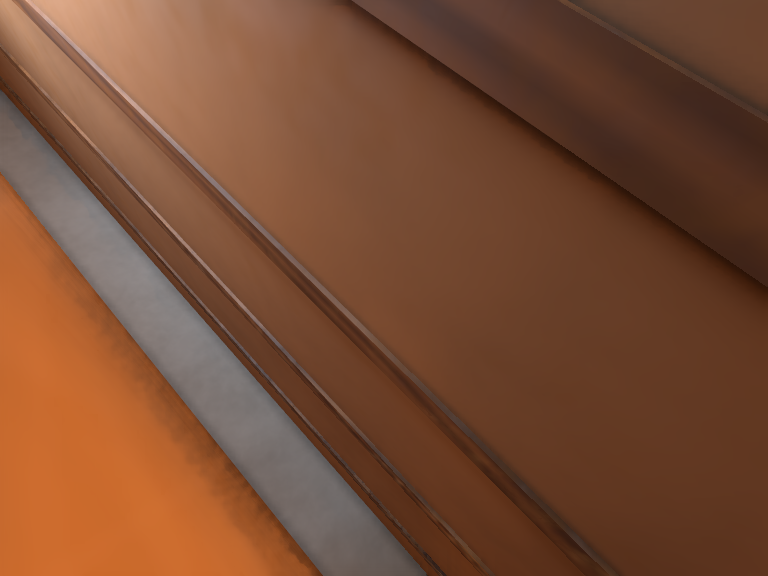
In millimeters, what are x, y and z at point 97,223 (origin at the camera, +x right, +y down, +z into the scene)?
(-1609, -362, 1985)

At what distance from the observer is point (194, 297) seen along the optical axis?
1576mm

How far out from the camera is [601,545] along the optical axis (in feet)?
1.565

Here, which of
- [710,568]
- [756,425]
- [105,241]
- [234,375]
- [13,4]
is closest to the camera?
[756,425]

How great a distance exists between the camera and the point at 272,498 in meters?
1.498

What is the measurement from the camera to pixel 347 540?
1481mm

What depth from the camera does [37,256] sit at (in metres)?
0.415

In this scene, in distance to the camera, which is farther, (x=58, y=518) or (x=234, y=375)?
(x=234, y=375)

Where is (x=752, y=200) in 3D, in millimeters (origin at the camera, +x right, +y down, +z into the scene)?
(193, -46, 185)

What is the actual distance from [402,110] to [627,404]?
0.334m

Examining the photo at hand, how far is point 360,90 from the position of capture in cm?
33.2

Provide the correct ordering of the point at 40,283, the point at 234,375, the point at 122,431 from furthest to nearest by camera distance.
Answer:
the point at 234,375 → the point at 40,283 → the point at 122,431

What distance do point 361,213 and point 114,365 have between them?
0.294 metres

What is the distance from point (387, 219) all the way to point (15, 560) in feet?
1.244

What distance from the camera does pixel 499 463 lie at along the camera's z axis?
53.1cm

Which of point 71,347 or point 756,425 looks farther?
point 756,425

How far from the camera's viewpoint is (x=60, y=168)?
2120 millimetres

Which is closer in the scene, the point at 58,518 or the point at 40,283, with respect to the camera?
the point at 58,518

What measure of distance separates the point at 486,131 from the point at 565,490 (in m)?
0.459

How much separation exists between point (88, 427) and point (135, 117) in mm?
895

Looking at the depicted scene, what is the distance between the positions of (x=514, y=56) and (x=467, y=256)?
175 millimetres

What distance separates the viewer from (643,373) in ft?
0.965

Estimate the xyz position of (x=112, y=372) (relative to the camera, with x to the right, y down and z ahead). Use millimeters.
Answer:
(-215, 67, 280)
